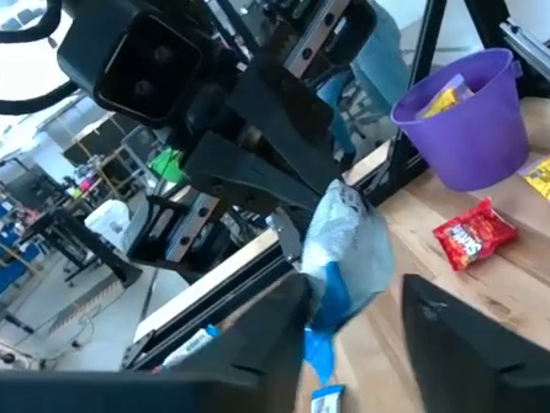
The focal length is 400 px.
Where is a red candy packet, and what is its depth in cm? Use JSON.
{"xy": [476, 232], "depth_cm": 40.6}
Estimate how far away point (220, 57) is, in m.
0.203
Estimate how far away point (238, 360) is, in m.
0.061
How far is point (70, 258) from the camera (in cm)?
527.2
